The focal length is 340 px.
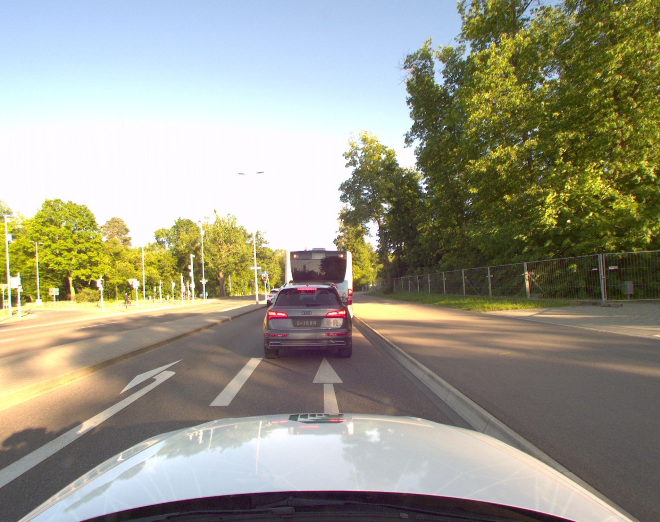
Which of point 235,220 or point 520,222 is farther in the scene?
point 235,220

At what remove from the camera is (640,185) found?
17.3m

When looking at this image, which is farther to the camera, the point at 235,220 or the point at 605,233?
the point at 235,220

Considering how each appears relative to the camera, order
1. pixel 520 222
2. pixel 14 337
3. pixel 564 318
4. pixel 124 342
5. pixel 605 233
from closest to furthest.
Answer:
1. pixel 124 342
2. pixel 564 318
3. pixel 14 337
4. pixel 605 233
5. pixel 520 222

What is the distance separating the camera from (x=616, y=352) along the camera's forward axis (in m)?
5.90

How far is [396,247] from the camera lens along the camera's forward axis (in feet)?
158

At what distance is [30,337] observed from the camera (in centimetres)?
1115

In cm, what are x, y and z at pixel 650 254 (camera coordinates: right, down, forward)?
(1286, -21, 1436)

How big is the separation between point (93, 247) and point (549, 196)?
77466mm

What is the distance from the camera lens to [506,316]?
12.0 metres

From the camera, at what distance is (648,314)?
10.3 meters

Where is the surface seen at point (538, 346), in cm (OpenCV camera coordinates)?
(407, 167, 674)

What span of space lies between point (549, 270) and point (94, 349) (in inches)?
769

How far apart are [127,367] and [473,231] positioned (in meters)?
19.5

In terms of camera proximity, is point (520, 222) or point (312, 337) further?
point (520, 222)

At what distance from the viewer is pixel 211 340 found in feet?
31.6

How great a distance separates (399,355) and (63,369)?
20.9 ft

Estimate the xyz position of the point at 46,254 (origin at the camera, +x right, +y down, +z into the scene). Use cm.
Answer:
(-5432, -120, 6171)

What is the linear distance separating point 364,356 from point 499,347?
2.69 metres

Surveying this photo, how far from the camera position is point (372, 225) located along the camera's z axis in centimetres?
4255

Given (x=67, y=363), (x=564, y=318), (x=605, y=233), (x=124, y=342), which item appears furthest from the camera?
(x=605, y=233)

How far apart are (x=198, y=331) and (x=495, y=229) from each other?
52.9 ft

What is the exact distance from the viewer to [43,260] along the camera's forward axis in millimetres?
61508
